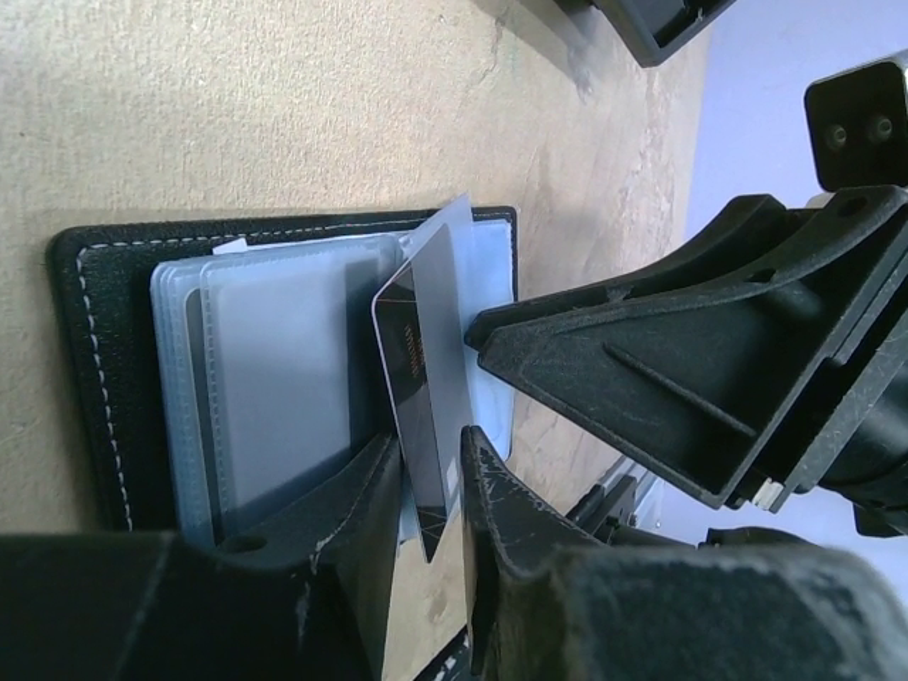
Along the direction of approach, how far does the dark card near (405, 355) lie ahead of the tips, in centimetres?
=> 0.9
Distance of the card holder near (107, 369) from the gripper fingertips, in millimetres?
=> 81
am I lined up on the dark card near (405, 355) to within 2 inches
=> Yes
